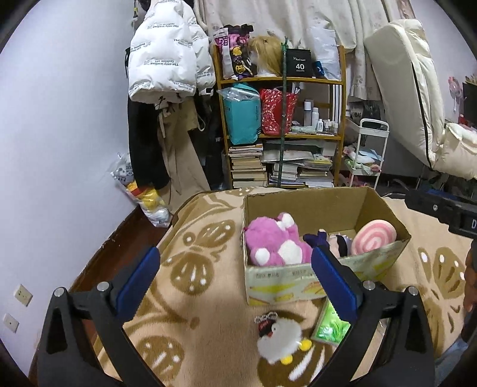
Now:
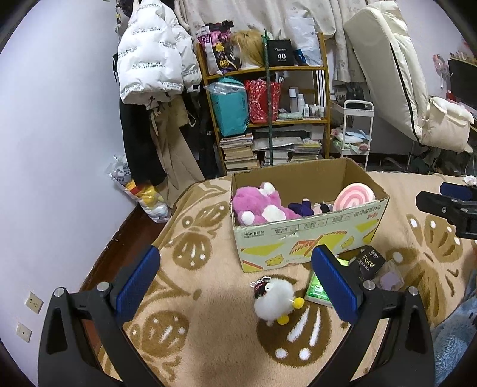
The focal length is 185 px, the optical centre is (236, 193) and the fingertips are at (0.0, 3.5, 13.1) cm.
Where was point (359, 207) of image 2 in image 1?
[382, 249]
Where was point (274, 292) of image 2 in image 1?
[281, 333]
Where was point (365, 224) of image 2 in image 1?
[383, 263]
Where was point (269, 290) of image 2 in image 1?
[275, 331]
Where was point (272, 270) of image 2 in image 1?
[279, 305]
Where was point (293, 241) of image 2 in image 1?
[308, 281]
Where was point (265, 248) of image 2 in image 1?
[276, 287]
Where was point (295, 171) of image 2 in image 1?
[314, 199]
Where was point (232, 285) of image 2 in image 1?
[233, 316]
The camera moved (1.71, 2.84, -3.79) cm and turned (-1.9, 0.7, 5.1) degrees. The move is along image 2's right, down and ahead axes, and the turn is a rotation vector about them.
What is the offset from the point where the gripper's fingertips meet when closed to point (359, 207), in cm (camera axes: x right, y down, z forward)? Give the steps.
Same point in image 1: (382, 249)
Lens distortion: too large to triangulate
Depth by eye ≈ 21.0 cm
Right of the camera ≈ 16.9 cm
Down from the camera ≈ 1.9 cm
From the fingertips = (right, down, depth) - fingertips = (16.9, 1.9, 21.0) - (0.0, 3.5, 13.1) = (16.9, -1.6, 7.9) cm
Between the fingers? no
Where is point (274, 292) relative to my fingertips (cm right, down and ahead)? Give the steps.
Same point in image 1: (281, 333)
Lens distortion: too large to triangulate
Depth by eye ≈ 21.5 cm
Right of the camera ≈ 5.2 cm
Down from the camera ≈ 13.1 cm
From the fingertips = (right, down, depth) - fingertips = (5.2, 13.1, 21.5) - (0.0, 3.5, 13.1) = (5.2, 9.6, 8.4) cm
Between the fingers? no
